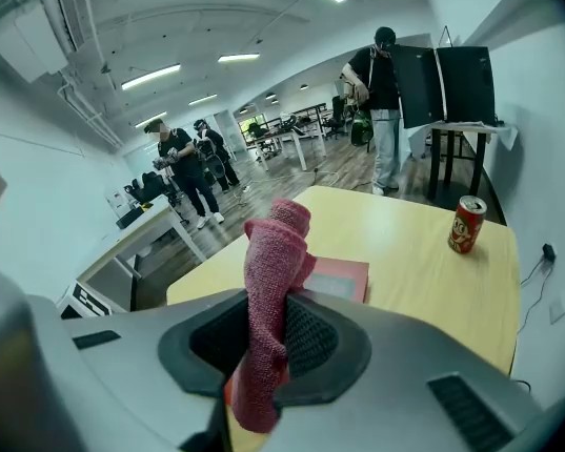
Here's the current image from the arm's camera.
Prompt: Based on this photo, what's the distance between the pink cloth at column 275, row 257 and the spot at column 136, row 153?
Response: Approximately 695.1 cm.

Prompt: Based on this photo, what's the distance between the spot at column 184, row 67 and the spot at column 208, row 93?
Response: Approximately 160.7 cm.

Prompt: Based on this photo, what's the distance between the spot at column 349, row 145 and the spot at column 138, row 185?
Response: Approximately 432.1 cm.

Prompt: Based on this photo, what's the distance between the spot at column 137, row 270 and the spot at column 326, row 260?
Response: Approximately 272.4 cm.

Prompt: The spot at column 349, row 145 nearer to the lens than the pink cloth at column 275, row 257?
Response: Nope.

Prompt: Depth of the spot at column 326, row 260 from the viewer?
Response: Approximately 27.2 cm.

